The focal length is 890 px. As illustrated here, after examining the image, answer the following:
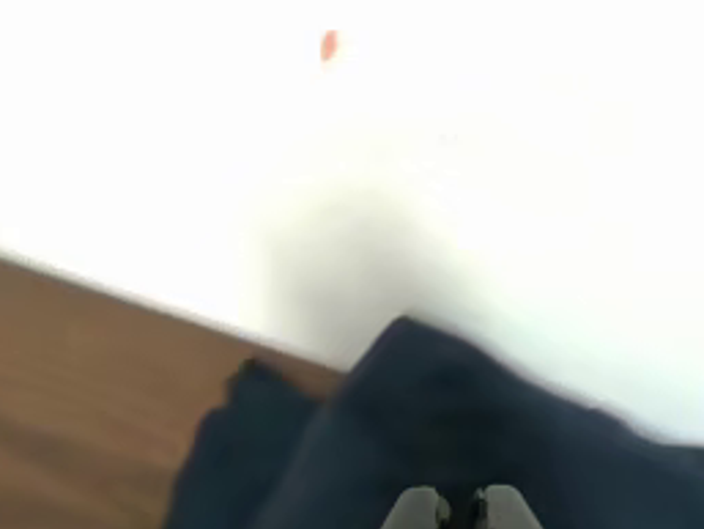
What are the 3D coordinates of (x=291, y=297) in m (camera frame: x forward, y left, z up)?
(0.402, 0.025, -0.014)

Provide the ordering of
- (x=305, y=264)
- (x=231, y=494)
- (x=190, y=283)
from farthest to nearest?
(x=190, y=283)
(x=305, y=264)
(x=231, y=494)

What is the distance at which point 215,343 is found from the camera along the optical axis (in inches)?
16.89

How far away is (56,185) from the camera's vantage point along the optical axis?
41.2cm

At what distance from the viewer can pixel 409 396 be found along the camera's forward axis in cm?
34.2

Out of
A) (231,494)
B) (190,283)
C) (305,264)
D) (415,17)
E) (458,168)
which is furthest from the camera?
(190,283)

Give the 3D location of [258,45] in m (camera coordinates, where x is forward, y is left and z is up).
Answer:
(0.329, 0.033, 0.080)

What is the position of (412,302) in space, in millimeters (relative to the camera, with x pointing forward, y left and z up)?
(379, -26, -16)

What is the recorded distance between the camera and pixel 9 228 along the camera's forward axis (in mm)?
442

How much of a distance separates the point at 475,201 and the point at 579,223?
0.040 meters

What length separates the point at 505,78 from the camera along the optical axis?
300 millimetres

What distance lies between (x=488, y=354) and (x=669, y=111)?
0.450 ft

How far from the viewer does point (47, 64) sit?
0.371 meters

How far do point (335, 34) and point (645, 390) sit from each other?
0.191 metres

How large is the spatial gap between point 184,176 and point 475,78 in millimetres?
138

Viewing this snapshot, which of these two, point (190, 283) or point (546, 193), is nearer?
point (546, 193)

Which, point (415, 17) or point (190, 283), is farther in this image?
point (190, 283)

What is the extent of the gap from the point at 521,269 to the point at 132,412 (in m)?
0.178

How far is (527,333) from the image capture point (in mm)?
365

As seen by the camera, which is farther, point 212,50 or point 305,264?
point 305,264

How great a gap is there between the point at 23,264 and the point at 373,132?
210mm

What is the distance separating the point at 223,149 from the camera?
14.37 inches

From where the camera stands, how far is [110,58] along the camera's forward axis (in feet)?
1.172
